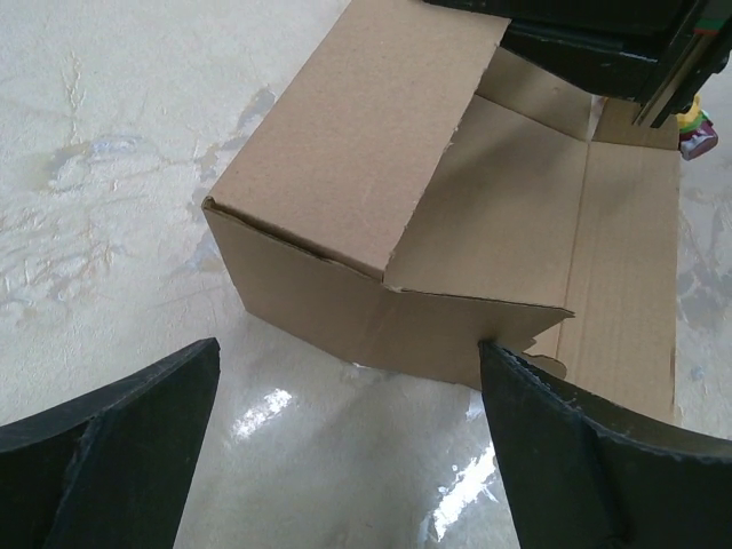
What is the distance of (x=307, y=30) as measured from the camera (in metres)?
0.276

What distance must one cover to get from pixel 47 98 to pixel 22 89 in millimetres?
13

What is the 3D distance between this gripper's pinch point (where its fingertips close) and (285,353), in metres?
0.050

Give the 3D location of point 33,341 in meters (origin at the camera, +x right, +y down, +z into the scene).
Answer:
(-0.132, 0.025, 0.171)

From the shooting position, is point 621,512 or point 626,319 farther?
point 626,319

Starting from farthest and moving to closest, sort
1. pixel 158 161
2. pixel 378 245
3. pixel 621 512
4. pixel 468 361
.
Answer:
pixel 158 161, pixel 468 361, pixel 378 245, pixel 621 512

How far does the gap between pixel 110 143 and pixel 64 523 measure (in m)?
0.193

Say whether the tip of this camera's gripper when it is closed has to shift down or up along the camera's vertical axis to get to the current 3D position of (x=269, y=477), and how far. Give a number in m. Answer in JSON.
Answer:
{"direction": "down", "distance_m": 0.051}

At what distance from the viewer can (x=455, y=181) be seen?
0.245 m

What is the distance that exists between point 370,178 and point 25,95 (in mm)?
207

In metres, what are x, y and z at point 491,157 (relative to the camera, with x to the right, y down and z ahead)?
(0.068, -0.070, 0.257)

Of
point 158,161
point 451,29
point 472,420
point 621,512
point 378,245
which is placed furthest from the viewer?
point 158,161

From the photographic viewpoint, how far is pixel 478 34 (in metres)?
0.139

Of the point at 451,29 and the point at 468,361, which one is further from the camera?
the point at 468,361

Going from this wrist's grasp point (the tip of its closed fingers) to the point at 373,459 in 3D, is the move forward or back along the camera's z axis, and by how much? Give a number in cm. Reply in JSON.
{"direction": "forward", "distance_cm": 2.9}

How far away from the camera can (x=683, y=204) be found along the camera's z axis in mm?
275

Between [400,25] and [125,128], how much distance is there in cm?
15.5

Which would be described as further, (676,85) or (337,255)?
(676,85)

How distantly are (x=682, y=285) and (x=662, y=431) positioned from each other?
8.23 inches

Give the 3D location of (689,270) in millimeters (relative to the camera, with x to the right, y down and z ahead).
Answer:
(180, -4, 252)

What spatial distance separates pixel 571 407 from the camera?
0.295 ft

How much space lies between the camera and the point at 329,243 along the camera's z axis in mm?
111

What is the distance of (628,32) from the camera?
133mm

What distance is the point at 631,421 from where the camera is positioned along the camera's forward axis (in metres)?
0.083

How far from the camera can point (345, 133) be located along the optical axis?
4.90 inches

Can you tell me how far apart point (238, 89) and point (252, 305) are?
135mm

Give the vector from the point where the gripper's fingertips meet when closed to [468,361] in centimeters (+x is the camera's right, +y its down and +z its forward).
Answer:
(4.3, 0.6, 1.6)
